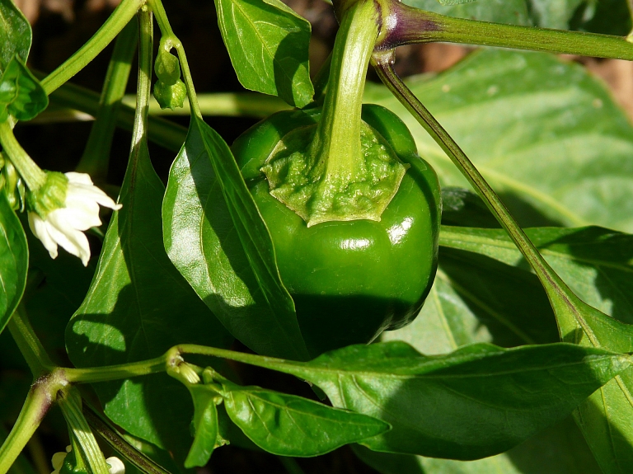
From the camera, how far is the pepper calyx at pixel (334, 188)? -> 333 mm.
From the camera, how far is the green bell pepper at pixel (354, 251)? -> 326 mm.
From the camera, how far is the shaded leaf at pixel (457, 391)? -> 286 mm.
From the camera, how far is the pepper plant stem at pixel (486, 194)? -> 334 mm.
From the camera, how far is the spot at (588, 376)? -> 284 mm.
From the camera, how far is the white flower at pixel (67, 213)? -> 288 mm.
